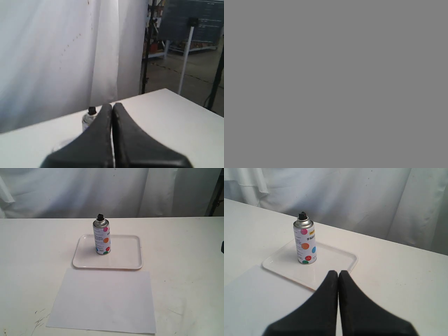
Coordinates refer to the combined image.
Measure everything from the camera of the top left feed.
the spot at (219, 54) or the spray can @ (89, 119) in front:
spray can @ (89, 119)
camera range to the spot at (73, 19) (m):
0.81
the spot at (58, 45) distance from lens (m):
0.80
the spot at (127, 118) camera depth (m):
0.10
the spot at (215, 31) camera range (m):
0.97
